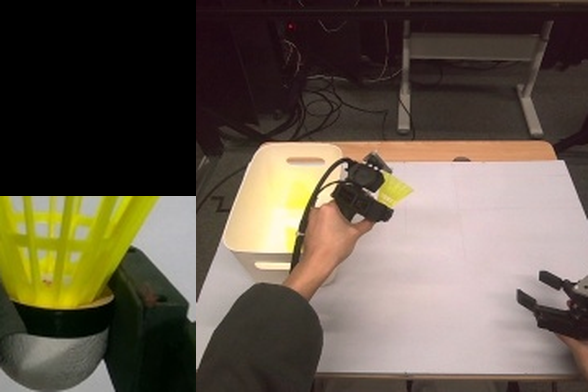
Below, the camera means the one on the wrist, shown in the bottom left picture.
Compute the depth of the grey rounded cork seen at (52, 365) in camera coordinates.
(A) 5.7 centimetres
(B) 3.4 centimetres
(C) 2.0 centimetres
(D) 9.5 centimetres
D

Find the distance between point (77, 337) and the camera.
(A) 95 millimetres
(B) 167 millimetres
A

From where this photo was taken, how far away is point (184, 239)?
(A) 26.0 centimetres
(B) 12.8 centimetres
A

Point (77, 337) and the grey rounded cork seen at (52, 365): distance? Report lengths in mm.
9 millimetres

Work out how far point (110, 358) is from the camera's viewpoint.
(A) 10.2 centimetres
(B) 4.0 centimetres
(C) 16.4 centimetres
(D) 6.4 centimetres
A

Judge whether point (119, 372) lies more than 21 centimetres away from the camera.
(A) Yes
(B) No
B

